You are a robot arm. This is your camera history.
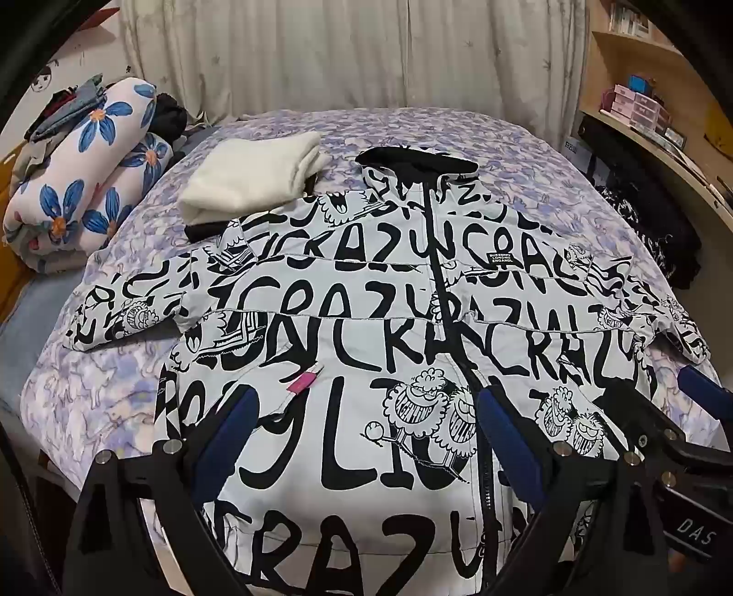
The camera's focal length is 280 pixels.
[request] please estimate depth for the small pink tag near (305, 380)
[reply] 267 mm
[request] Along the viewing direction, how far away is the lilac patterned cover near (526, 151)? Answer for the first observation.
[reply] 729 mm
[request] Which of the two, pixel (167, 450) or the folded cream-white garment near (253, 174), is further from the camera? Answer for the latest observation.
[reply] The folded cream-white garment near (253, 174)
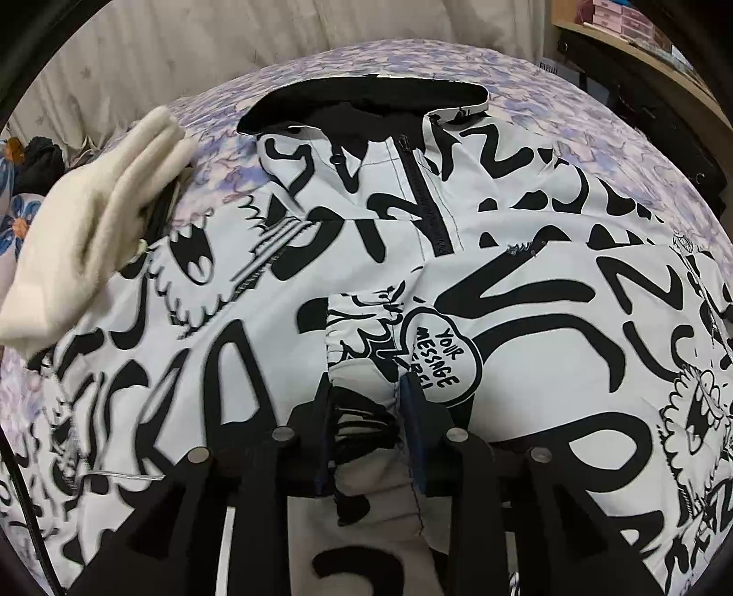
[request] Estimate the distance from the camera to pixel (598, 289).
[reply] 128 mm
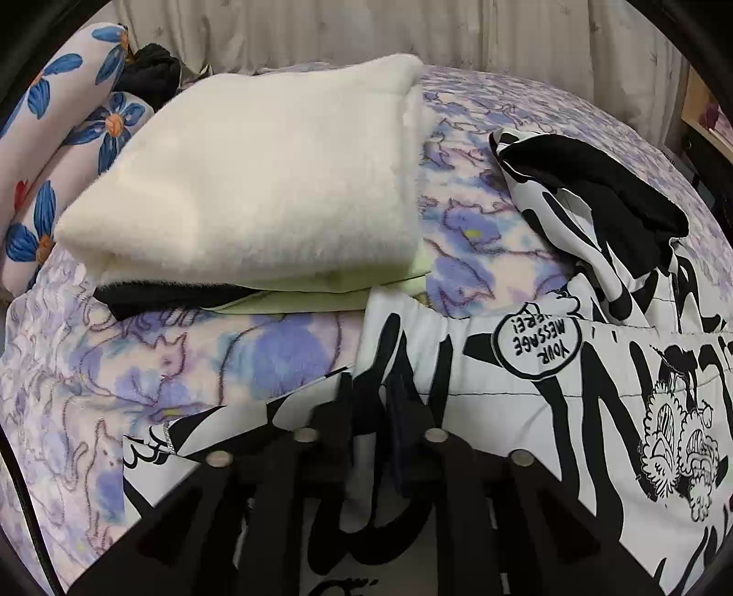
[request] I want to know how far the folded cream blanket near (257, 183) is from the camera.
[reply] 113 mm
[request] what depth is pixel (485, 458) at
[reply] 68 mm
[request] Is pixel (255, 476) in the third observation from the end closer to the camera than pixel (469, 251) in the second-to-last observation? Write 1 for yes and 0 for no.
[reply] 0
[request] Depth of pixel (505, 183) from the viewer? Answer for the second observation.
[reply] 178 mm
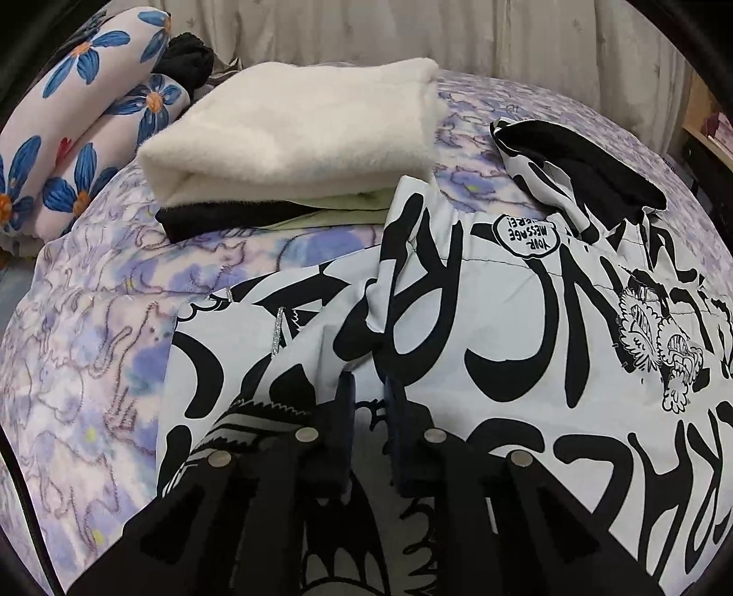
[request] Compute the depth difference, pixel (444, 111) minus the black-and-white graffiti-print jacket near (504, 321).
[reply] 150 mm
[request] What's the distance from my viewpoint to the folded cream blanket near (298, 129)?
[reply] 172 mm
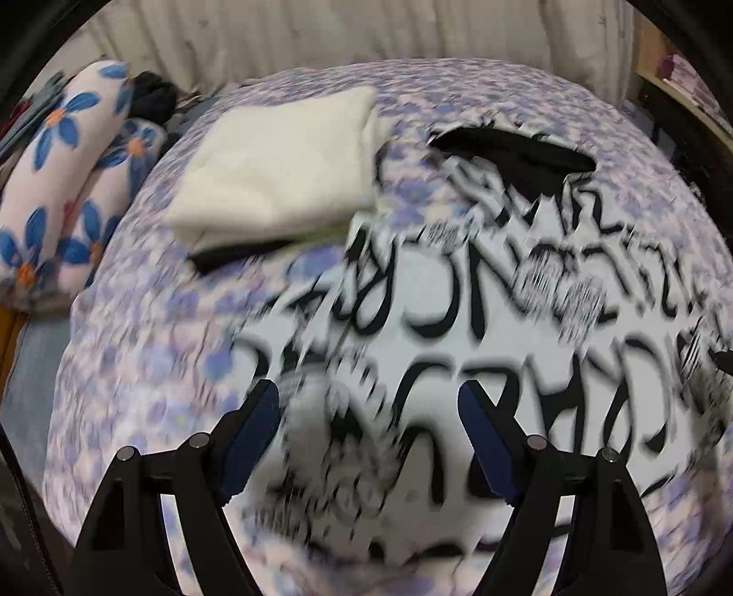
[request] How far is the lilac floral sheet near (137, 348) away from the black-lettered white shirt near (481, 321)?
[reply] 398 mm
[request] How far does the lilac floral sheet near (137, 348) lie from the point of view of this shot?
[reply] 275 mm
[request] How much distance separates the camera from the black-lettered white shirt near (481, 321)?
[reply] 224 mm
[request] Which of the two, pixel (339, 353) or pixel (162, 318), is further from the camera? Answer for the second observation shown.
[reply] Pixel (162, 318)
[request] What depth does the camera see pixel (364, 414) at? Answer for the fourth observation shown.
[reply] 107 mm
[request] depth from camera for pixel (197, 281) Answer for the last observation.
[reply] 319 mm
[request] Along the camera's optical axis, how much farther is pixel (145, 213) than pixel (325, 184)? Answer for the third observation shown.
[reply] 22 mm
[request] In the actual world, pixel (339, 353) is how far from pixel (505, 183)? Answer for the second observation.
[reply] 172 mm
